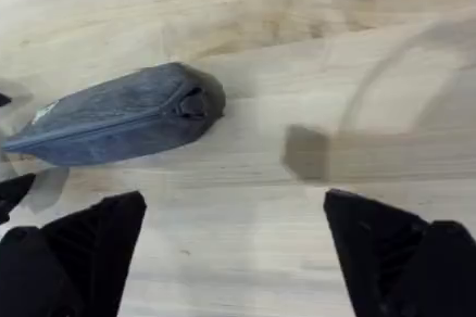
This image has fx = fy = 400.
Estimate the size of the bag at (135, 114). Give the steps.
Actual size ≈ 23.7 cm
Endpoints: (4, 150), (222, 91)
Apparent size = √((222 − 4)² + (150 − 91)²) = 226 px
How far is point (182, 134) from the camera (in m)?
0.394
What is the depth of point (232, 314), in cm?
45.2
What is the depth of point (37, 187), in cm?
52.8
